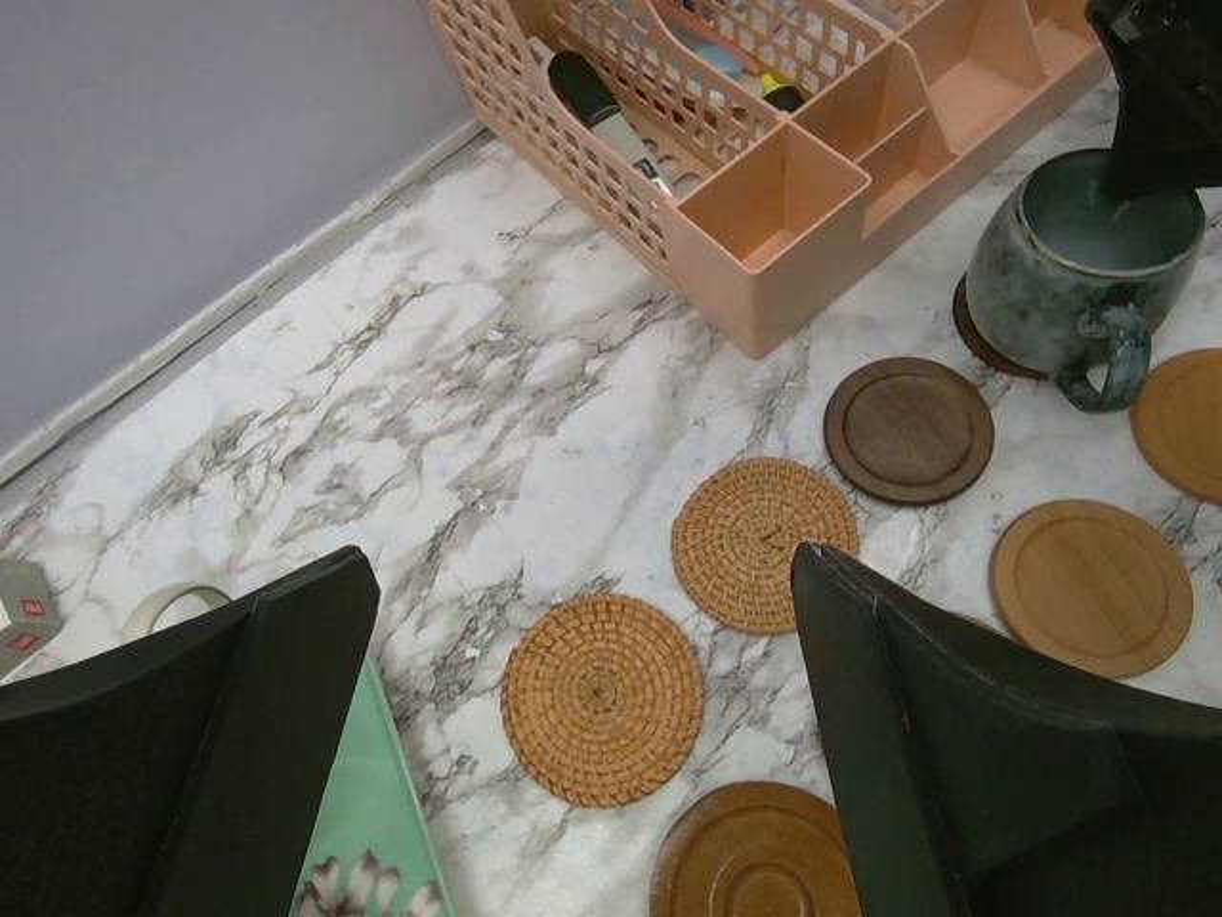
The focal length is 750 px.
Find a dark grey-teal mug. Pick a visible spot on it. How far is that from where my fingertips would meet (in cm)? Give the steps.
Where the fingertips would meet: pixel (581, 561), depth ≈ 14.9 cm
Dark grey-teal mug: pixel (1079, 272), depth ≈ 33.3 cm
Ahead = object depth - fingertip depth = 33.3 - 14.9 = 18.4 cm
Right of the fingertips ≈ 21.5 cm
Down from the fingertips ≈ -10.7 cm
Total distance = √(ahead² + right² + down²) = √(18.4² + 21.5² + (-10.7)²) = 30.3 cm
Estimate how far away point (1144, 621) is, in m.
0.356
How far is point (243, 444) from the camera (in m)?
0.498
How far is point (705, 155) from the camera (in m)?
0.501
